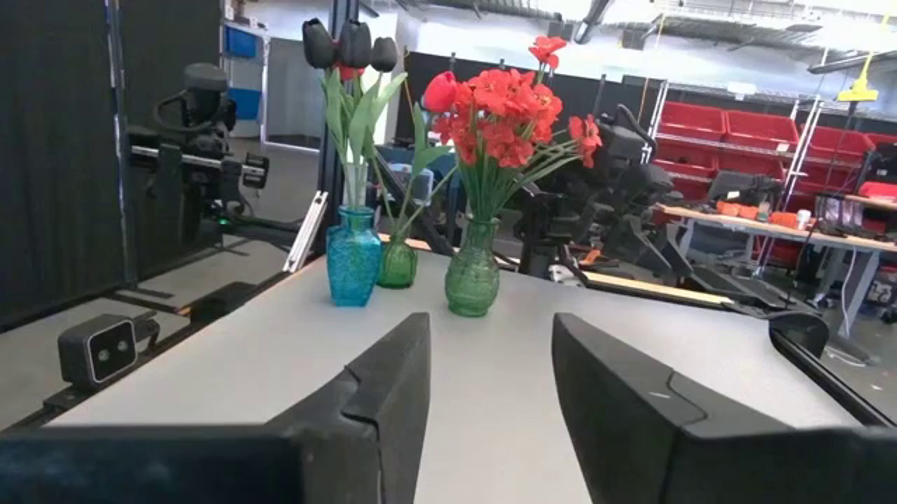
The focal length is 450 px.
I'm curious how wide the blue vase at <355, 259> is. I need it in centimetres. Digits only.
6.7
Depth of the smaller green vase at <397, 262> from the viewer, in centimetres? Digits only.
66.8
What would a ruler say the blue vase at <355, 259> is, lengthwise, in centimetres? Digits only.
12.7
The red-pink tulip — depth, in centimetres? Digits only.
50.4
